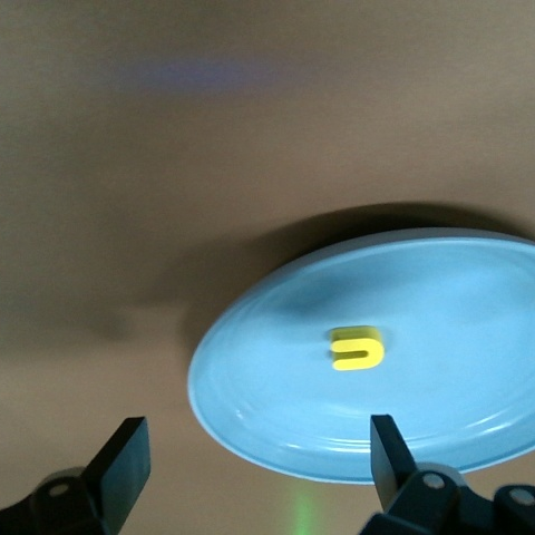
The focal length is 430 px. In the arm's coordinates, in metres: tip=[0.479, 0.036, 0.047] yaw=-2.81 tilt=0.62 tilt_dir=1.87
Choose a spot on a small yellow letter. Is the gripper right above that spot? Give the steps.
Small yellow letter: at (357, 346)
Where the gripper would land: (266, 331)
Error right in the image ≈ 0.041 m
Error up in the image ≈ -0.003 m
Image right, in the arm's axes = (cos(yaw), sin(yaw)) = (cos(-2.81), sin(-2.81)) = (-0.946, -0.326)
Image up, in the arm's axes = (-sin(yaw), cos(yaw)) = (0.326, -0.946)
Move = error right · image right + error up · image up = 0.041 · (-0.946, -0.326) + (-0.003) · (0.326, -0.946) = (-0.040, -0.011) m
New position = tip + move = (0.479, 0.036) + (-0.040, -0.011) = (0.439, 0.025) m
Length of the move = √((-0.040)² + (-0.011)²) = 0.041 m
Lined up (within 0.02 m)? 0.041 ≥ 0.02, so no
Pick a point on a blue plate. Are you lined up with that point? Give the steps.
Blue plate: at (507, 340)
Where the gripper would land: (266, 331)
Error right in the image ≈ 0.115 m
Error up in the image ≈ -0.009 m
Image right, in the arm's axes = (cos(yaw), sin(yaw)) = (cos(-2.81), sin(-2.81)) = (-0.946, -0.326)
Image up, in the arm's axes = (-sin(yaw), cos(yaw)) = (0.326, -0.946)
Move = error right · image right + error up · image up = 0.115 · (-0.946, -0.326) + (-0.009) · (0.326, -0.946) = (-0.112, -0.029) m
New position = tip + move = (0.479, 0.036) + (-0.112, -0.029) = (0.367, 0.007) m
Length of the move = √((-0.112)² + (-0.029)²) = 0.116 m
Lined up (within 0.02 m)? 0.116 ≥ 0.02, so no
